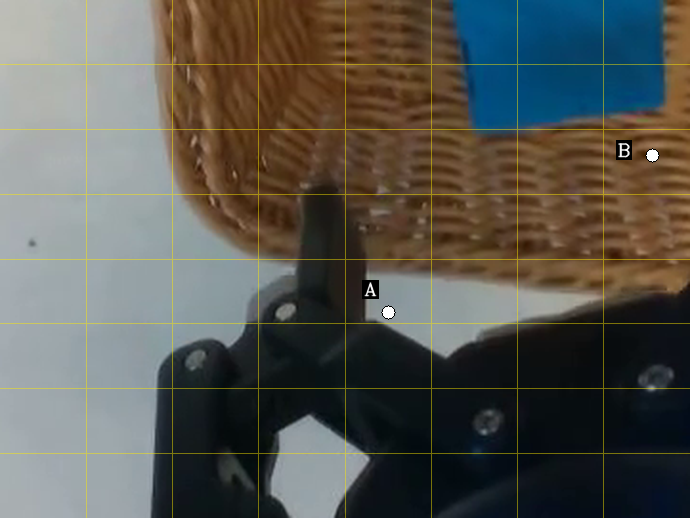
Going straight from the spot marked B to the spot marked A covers 12.5 cm.
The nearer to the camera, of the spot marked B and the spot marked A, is the spot marked B.
